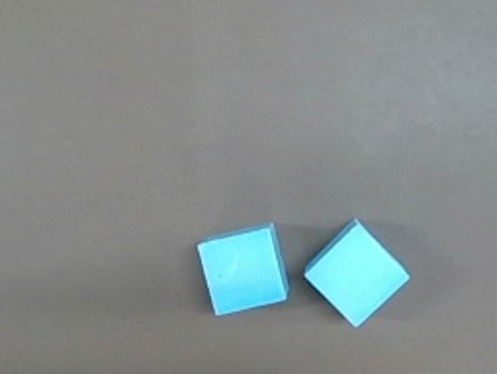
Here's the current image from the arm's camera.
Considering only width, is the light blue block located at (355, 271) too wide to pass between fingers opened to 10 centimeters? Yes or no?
No
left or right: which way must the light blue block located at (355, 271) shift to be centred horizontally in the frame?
Left
